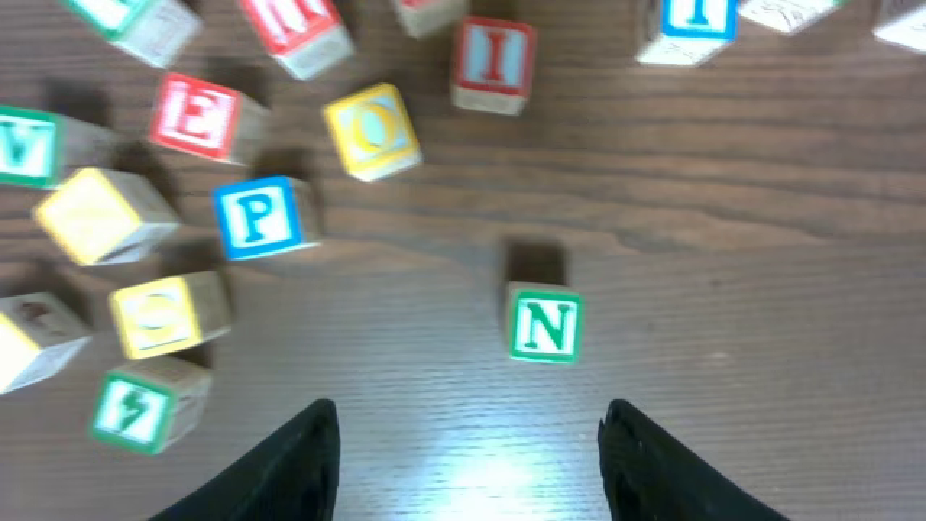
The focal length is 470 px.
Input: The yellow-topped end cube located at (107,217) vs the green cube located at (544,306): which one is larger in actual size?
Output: the yellow-topped end cube
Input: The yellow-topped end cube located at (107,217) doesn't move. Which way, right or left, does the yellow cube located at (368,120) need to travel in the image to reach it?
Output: left
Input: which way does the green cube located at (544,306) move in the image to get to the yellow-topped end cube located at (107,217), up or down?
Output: up
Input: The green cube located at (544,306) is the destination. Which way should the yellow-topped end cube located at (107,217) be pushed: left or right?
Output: right
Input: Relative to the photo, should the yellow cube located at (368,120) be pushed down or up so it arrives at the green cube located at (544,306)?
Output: down
